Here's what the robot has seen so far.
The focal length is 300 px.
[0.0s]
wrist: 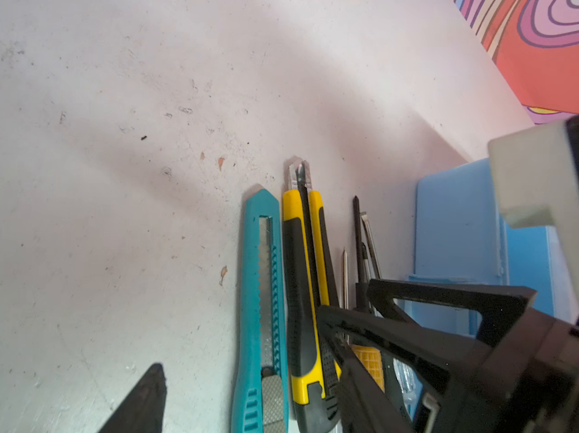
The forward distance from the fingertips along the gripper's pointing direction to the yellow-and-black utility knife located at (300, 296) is 0.083 metres.
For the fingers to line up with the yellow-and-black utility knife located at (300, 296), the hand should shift 0.033 metres right.
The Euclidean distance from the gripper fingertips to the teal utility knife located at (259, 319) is 0.086 metres.
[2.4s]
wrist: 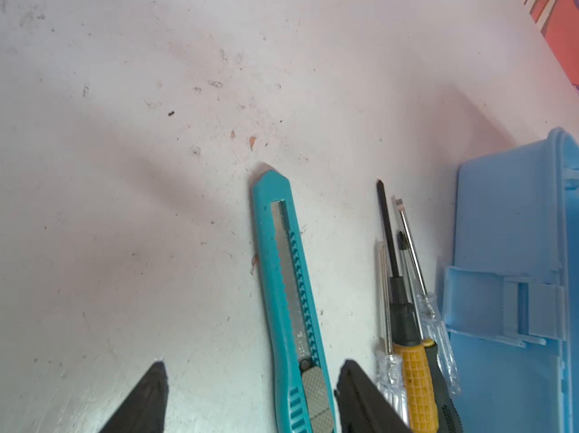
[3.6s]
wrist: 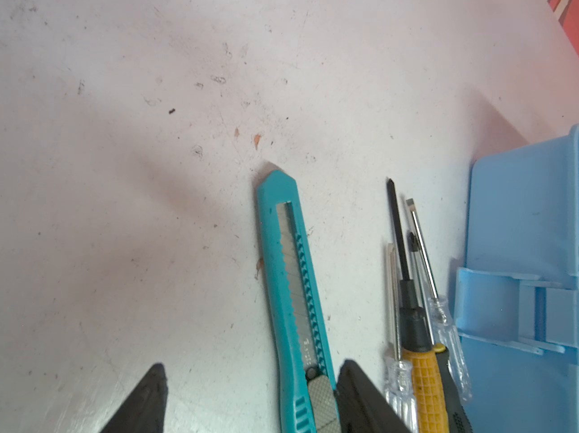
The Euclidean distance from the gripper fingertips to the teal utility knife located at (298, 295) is 0.073 metres.
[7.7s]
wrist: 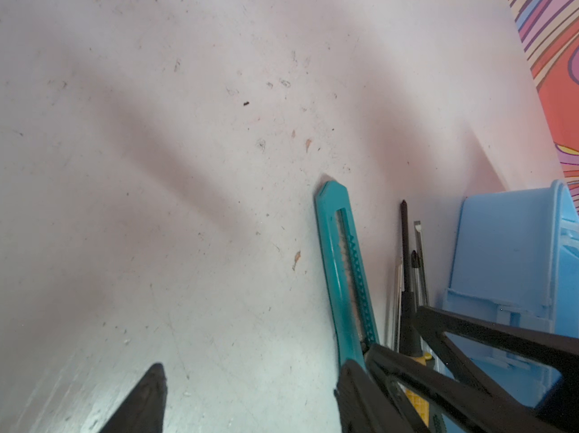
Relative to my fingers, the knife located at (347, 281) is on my right.
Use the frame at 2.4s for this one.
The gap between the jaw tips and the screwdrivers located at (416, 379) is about 0.161 metres.
